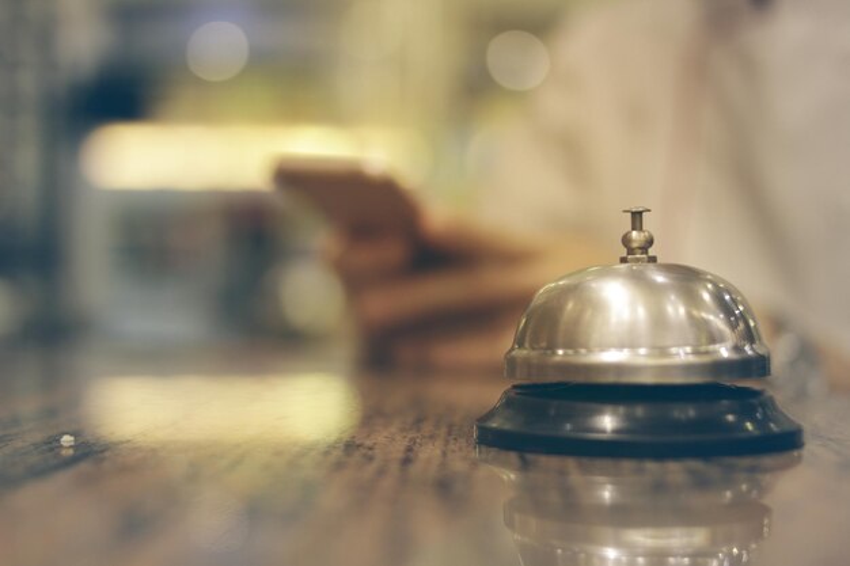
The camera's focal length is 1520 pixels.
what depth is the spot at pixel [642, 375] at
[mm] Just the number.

387

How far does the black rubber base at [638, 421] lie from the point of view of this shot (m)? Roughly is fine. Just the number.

0.39

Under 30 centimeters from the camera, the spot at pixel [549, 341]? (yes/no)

no

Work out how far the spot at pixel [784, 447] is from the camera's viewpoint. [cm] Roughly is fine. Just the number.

40

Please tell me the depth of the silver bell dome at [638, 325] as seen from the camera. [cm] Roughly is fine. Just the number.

40

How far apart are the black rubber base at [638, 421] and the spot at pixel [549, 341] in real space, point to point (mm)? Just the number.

37

